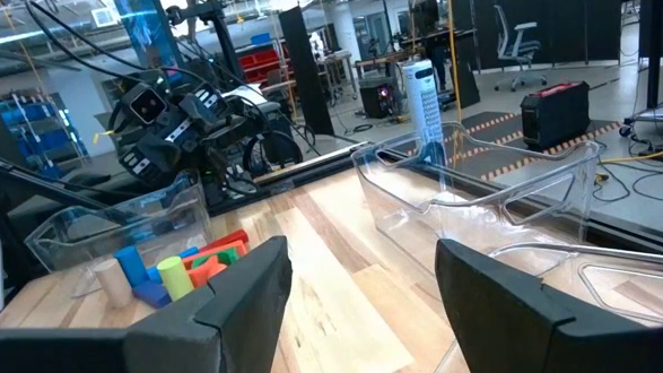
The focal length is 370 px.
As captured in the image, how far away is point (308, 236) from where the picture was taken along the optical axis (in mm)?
523

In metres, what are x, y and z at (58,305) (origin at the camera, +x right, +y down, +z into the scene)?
(-0.383, 0.167, 0.502)

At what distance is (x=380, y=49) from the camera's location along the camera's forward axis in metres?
4.699

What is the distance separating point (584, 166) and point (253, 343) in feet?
1.161

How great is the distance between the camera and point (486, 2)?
4.608 meters

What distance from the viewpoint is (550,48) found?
176.30 inches

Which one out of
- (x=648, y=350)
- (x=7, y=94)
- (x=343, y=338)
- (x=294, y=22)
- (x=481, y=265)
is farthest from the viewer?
(x=7, y=94)

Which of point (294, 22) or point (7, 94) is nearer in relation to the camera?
point (294, 22)

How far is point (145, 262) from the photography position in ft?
1.877

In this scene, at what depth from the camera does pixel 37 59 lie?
135.00 inches

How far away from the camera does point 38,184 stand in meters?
0.630

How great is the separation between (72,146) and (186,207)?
4.000 metres

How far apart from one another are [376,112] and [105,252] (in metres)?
3.942

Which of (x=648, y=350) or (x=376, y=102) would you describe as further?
(x=376, y=102)

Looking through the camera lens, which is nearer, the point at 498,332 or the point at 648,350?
the point at 648,350

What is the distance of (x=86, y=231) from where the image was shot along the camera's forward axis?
2.178ft

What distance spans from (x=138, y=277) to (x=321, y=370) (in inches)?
13.35

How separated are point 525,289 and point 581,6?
5343 millimetres

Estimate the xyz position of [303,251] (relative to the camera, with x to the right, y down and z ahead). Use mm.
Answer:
(-38, 87, 488)

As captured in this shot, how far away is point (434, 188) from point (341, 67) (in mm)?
4395

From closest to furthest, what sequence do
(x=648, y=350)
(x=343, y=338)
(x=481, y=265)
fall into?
(x=648, y=350) → (x=481, y=265) → (x=343, y=338)

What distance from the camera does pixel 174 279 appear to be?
1.268 ft

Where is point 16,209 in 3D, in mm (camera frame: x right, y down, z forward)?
(-617, 45, 704)
